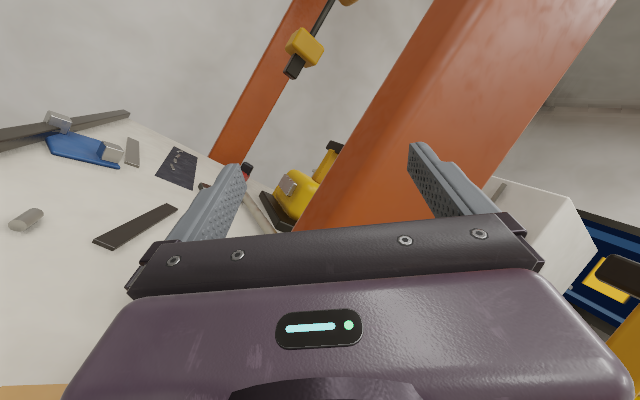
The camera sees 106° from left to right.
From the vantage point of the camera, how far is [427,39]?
31.7 cm

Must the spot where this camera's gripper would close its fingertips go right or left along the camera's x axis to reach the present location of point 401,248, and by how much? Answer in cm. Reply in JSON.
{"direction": "right", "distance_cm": 2.1}

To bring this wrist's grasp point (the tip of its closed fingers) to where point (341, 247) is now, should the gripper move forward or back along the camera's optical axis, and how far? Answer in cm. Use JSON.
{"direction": "back", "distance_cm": 9.1}

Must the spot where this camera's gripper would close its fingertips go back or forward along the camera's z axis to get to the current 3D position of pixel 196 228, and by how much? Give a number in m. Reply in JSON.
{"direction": "back", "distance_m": 0.053}

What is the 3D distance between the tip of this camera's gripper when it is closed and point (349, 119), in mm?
2841

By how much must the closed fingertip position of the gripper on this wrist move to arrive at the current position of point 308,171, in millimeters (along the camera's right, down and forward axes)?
(-139, -315, 2701)

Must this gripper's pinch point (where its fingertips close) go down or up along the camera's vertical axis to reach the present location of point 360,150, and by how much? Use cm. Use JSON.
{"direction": "up", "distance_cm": 4.6}

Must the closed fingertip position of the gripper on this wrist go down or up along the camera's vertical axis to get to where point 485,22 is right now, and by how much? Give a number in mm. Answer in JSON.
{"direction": "up", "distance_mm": 190}

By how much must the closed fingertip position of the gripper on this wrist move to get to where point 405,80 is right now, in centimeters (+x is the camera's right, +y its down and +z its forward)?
(11.0, -13.5, 15.5)

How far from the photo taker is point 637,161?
2.901m

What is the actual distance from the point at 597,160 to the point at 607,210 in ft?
2.340

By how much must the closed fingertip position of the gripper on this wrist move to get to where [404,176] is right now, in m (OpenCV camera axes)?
(0.112, -0.009, 0.166)

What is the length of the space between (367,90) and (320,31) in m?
0.788

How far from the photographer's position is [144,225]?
0.589 metres

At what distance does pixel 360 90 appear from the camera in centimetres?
275.2

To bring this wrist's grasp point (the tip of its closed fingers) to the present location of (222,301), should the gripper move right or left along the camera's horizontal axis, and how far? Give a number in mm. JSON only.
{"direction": "left", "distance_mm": 27}

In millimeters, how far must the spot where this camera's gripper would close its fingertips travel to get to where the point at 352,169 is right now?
172

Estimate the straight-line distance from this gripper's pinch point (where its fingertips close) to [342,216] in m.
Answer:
0.163

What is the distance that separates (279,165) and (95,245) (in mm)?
2279

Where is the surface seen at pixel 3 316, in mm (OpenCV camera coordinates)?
(-385, 142, 294)
